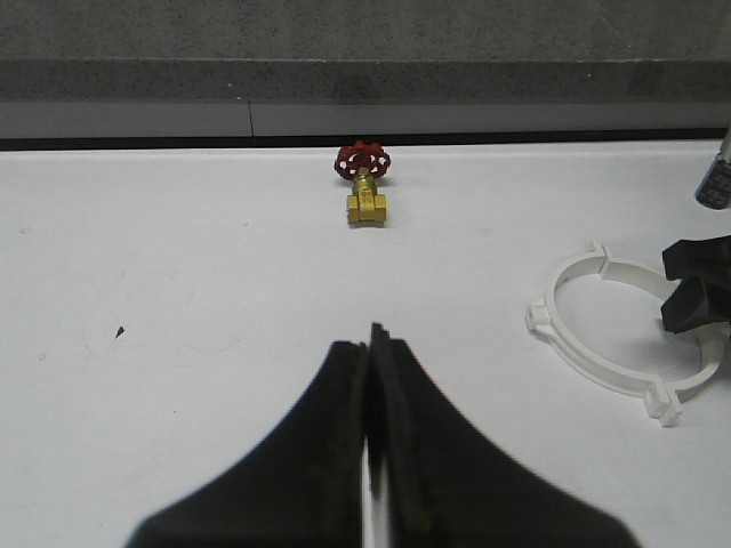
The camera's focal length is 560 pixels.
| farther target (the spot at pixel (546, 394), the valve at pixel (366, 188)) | the valve at pixel (366, 188) |
